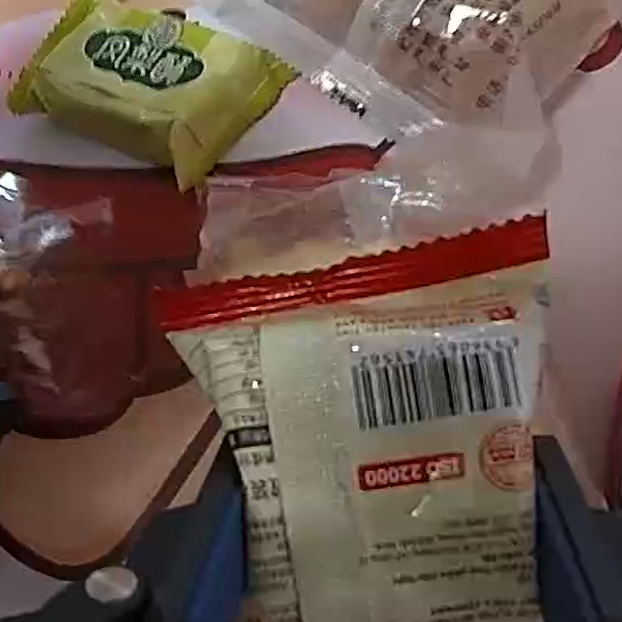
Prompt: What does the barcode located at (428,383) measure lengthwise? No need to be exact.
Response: 1 inch

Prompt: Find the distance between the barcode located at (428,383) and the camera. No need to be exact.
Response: 4 inches

